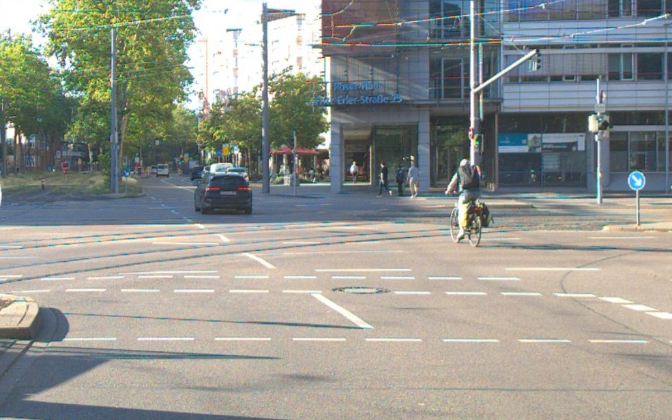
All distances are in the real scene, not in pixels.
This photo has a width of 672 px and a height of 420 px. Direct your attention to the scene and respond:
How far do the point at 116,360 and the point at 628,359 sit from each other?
4230 mm

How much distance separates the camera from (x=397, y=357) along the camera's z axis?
924 centimetres

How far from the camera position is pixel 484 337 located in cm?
1045

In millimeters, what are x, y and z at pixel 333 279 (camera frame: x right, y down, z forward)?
(-40, 926, 15683)

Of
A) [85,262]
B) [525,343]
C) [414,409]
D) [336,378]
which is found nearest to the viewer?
[414,409]

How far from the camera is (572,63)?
61301mm

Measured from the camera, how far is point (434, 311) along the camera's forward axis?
12.2 m

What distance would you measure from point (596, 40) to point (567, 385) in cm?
5519

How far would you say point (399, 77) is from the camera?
6386 centimetres

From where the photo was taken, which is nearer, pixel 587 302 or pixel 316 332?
pixel 316 332

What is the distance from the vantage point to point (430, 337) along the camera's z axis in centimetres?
1045

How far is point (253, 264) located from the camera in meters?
17.7

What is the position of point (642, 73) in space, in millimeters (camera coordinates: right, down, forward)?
(16459, -7057, 61240)

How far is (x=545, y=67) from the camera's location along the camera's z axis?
6141cm

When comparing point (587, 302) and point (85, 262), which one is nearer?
point (587, 302)

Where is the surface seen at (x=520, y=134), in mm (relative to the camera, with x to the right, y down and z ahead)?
(10432, -4093, 63837)

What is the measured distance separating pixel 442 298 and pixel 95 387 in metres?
6.55

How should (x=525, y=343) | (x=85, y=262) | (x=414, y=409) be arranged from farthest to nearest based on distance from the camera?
(x=85, y=262) > (x=525, y=343) > (x=414, y=409)

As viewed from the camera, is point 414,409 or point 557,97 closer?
point 414,409

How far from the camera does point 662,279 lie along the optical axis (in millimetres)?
16273

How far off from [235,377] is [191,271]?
27.4 ft

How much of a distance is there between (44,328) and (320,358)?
316 cm

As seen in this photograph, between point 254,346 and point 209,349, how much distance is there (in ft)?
1.32
